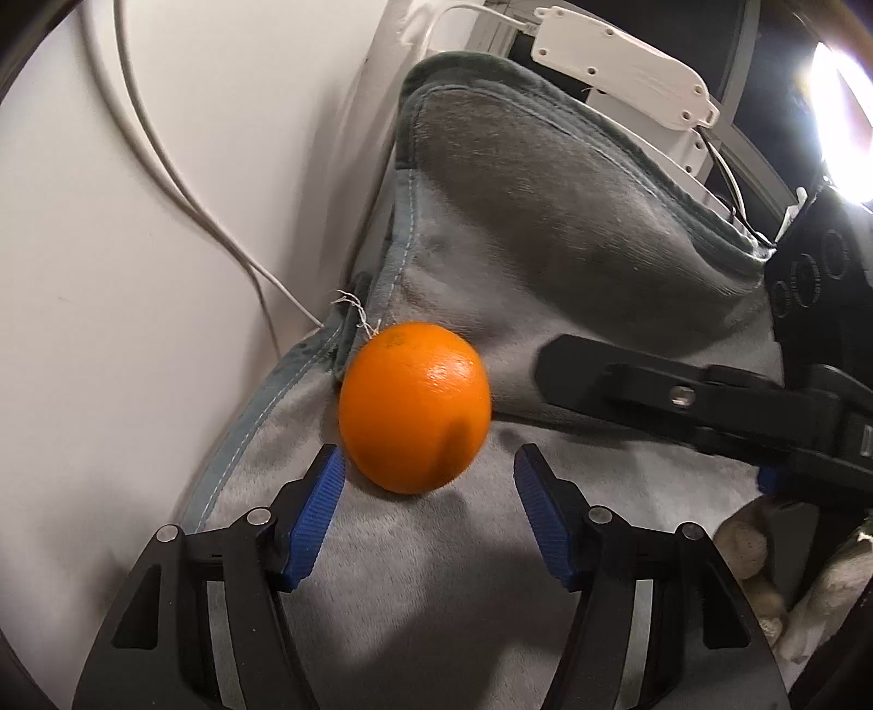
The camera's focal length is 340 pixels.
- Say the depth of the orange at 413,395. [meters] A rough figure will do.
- 0.12 m
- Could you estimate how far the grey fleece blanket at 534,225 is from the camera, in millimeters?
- 160 mm
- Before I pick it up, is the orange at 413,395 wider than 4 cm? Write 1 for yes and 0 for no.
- 1
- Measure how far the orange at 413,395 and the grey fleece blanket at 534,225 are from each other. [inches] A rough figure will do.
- 4 in
